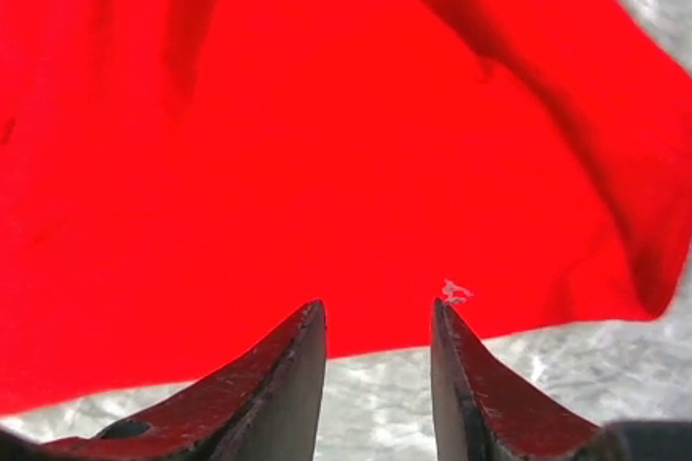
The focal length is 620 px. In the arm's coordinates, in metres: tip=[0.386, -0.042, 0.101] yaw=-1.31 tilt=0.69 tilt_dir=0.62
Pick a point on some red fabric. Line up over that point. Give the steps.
Red fabric: pixel (194, 101)
Spot straight below the gripper: (445, 243)
Gap right in the image ≈ -0.099 m
Gap up in the image ≈ 0.049 m
Image right, in the arm's axes = (cos(yaw), sin(yaw)) = (cos(-1.31), sin(-1.31)) = (0.258, -0.966)
Image up, in the arm's axes = (-sin(yaw), cos(yaw)) = (0.966, 0.258)
Move = gap right × image right + gap up × image up = -0.099 × (0.258, -0.966) + 0.049 × (0.966, 0.258) = (0.022, 0.108) m
Goal = tip + move = (0.386, -0.042) + (0.022, 0.108) = (0.408, 0.066) m
Length of the move = √(0.022² + 0.108²) = 0.110 m
Lined up to begin with (within 0.02 m)? 0.110 ≥ 0.02, so no
